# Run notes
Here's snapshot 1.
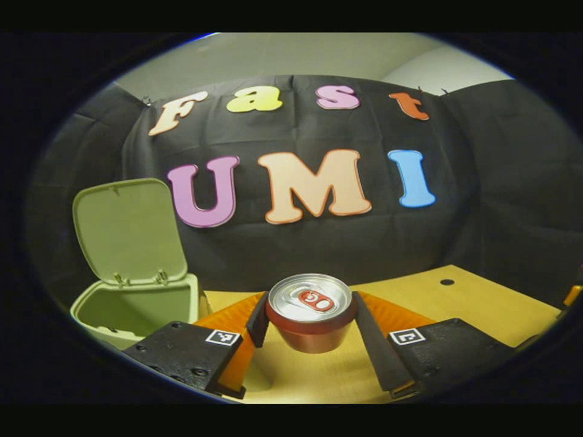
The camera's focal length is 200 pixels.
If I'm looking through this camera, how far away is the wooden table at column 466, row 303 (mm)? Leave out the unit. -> 364
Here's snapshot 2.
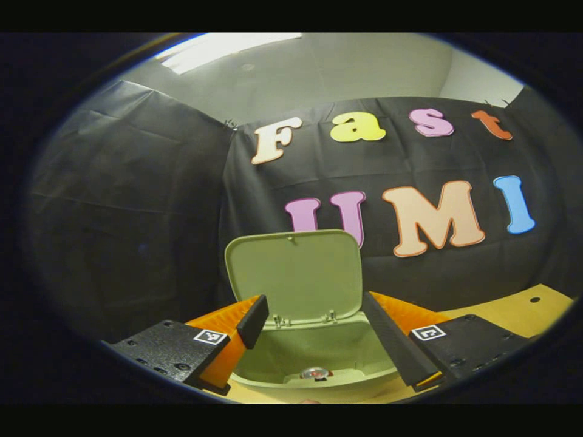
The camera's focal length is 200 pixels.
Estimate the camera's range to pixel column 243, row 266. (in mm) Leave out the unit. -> 260
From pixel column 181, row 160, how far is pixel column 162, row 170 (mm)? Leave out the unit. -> 117
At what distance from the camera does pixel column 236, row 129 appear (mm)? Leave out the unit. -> 1034
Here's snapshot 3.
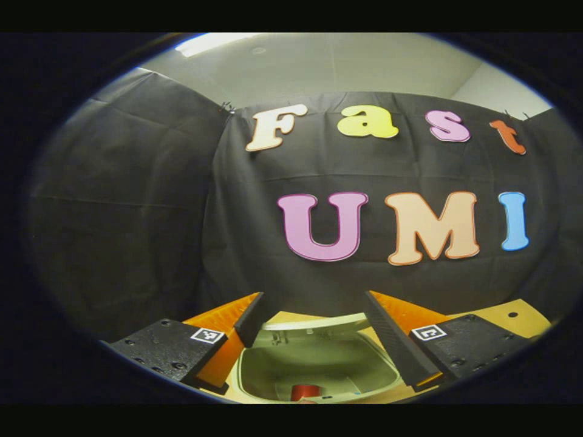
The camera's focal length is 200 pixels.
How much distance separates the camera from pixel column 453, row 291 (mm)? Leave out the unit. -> 465
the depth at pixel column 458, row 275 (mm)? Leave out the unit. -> 453
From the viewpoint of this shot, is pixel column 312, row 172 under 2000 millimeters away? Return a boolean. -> True
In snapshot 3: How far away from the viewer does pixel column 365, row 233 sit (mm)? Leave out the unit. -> 578
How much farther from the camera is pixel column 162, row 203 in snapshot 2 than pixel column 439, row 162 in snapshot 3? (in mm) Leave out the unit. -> 86
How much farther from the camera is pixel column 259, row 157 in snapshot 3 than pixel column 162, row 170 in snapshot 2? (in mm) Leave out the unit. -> 166
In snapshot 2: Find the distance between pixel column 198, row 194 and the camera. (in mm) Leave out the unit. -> 755
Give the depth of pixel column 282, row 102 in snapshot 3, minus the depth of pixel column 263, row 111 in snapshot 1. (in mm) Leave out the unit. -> 167
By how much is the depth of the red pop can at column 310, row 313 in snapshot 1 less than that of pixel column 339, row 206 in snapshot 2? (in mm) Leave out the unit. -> 543
